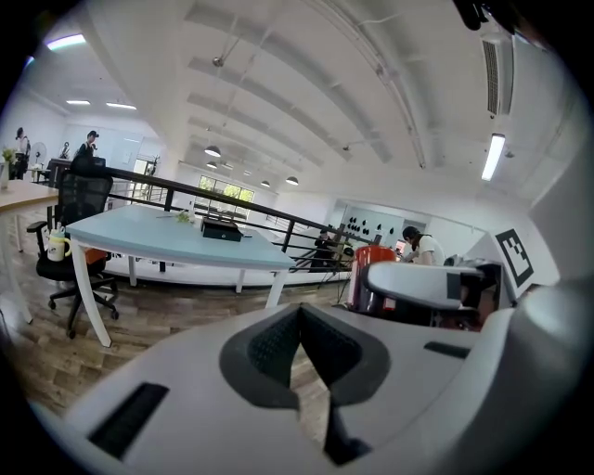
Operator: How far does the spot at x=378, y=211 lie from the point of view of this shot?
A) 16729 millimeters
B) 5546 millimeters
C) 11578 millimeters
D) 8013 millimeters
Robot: B
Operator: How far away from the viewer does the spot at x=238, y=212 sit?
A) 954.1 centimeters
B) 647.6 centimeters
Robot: B
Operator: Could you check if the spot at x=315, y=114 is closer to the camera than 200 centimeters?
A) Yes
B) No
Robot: B
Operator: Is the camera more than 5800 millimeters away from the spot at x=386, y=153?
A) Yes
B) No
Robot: B
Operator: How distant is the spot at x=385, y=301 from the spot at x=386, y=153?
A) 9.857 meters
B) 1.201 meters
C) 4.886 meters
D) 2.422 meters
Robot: C
